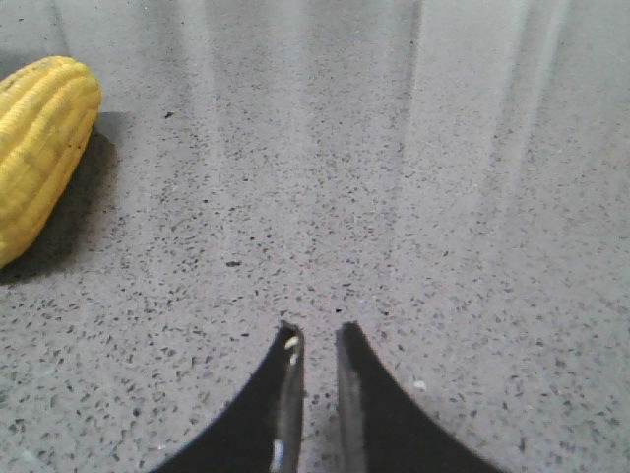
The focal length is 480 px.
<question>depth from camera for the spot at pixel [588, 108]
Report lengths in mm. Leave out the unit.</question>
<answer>330</answer>
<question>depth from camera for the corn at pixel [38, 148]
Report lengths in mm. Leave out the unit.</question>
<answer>199</answer>
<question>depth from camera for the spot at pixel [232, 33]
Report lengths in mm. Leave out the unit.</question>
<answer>466</answer>
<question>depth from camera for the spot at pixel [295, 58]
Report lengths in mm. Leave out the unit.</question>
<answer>407</answer>
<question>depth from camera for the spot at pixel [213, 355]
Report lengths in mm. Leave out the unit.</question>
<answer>162</answer>
